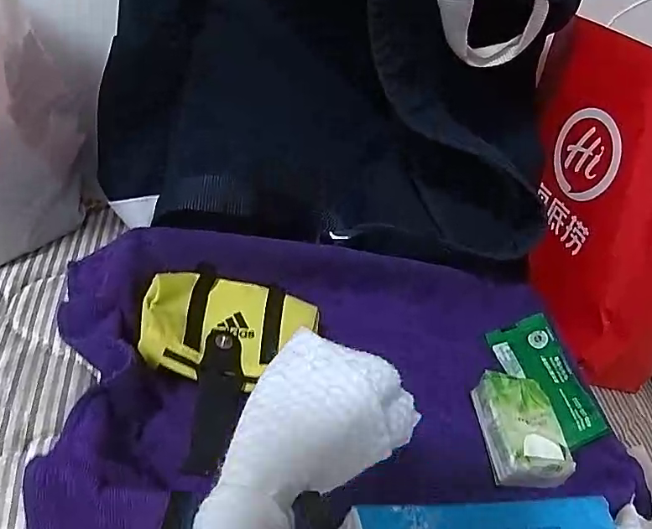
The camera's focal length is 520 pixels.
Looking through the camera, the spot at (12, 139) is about 27.3 cm away.
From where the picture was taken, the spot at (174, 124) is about 38.6 cm away.
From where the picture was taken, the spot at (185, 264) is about 34.2 cm away.
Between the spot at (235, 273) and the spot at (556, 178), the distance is 30.2 cm.
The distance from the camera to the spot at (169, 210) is 33.5 cm.
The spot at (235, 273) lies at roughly 35.5 cm from the camera.
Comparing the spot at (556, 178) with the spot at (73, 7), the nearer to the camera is the spot at (73, 7).
